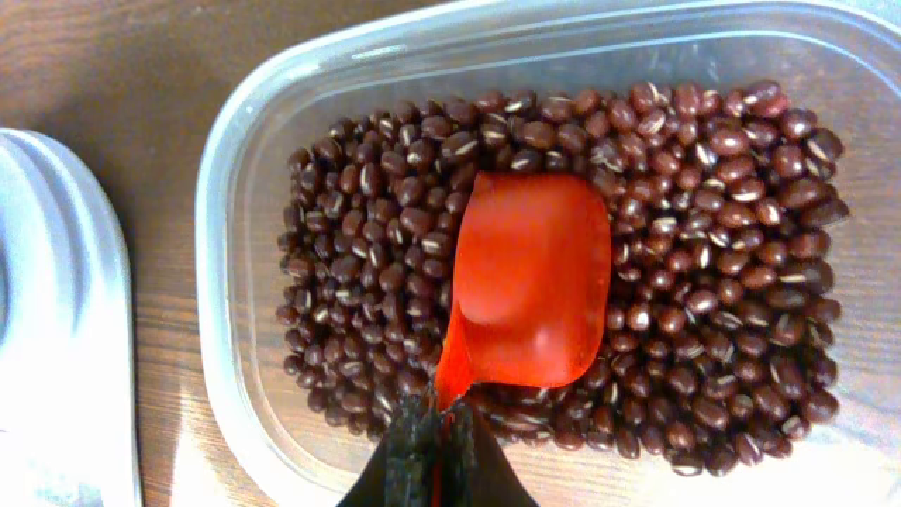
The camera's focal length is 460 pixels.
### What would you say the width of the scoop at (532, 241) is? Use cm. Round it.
about 4 centimeters

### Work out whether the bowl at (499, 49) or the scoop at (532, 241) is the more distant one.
the bowl

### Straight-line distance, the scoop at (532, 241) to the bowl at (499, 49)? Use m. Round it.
about 0.09 meters

